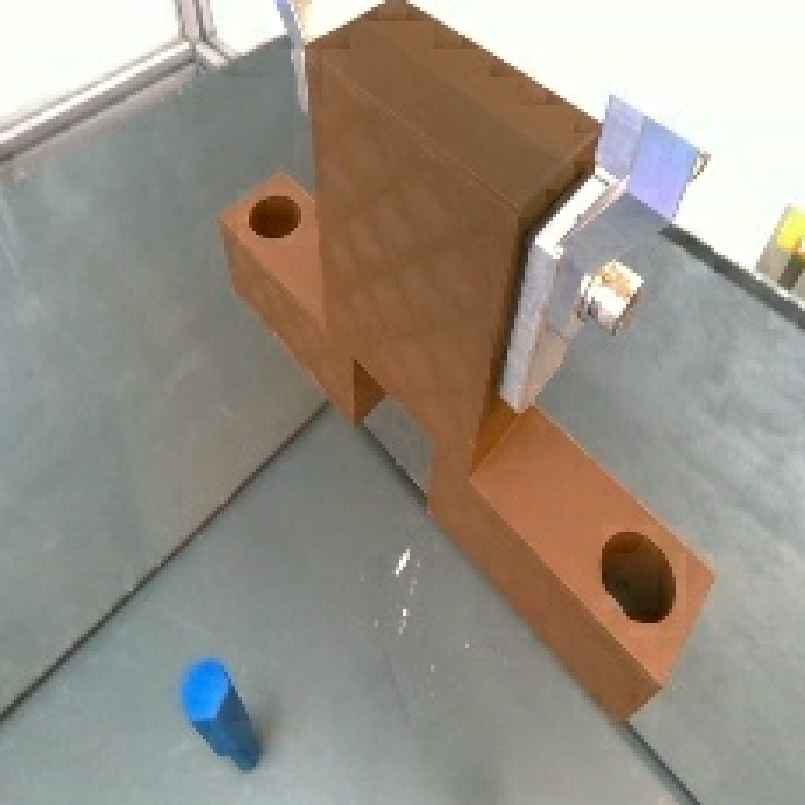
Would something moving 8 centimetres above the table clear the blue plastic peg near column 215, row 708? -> No.
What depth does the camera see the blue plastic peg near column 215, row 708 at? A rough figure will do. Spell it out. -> Twenty-five centimetres.
